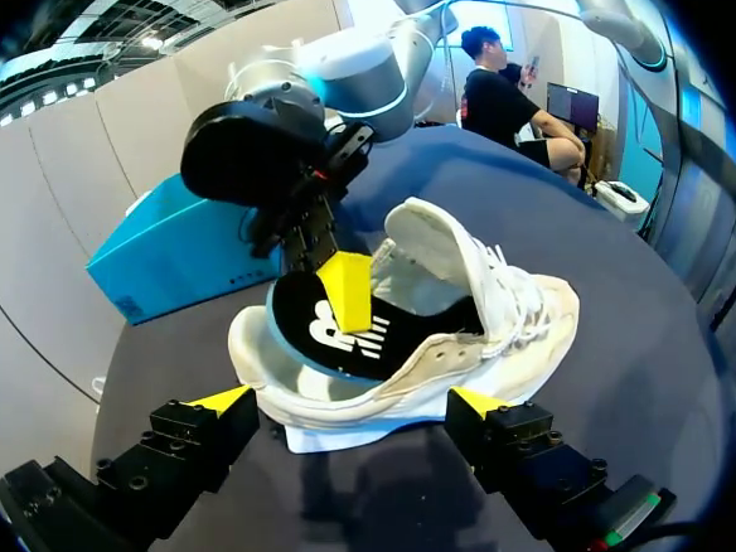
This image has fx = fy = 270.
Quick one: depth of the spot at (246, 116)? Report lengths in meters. 0.120
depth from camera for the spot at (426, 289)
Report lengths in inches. 7.2
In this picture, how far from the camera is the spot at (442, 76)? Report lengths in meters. 1.606
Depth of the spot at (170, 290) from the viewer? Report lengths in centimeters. 30.9
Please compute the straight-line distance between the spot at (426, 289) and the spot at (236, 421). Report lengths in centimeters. 14.5
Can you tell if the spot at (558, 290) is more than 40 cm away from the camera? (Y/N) N
